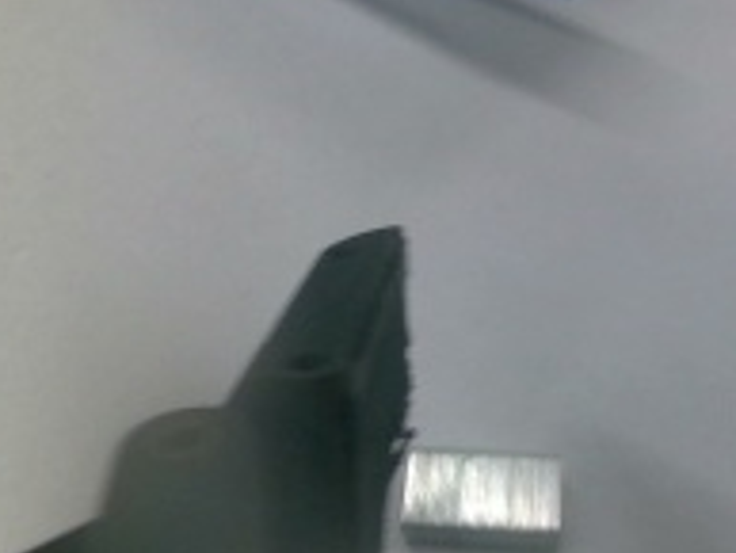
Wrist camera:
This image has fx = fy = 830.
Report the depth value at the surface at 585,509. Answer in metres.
0.129
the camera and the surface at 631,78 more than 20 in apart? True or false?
False.
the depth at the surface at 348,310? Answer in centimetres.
8.1
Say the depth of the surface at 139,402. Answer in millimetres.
154
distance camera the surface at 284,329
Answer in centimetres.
8.0
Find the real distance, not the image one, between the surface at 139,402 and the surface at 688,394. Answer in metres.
0.095
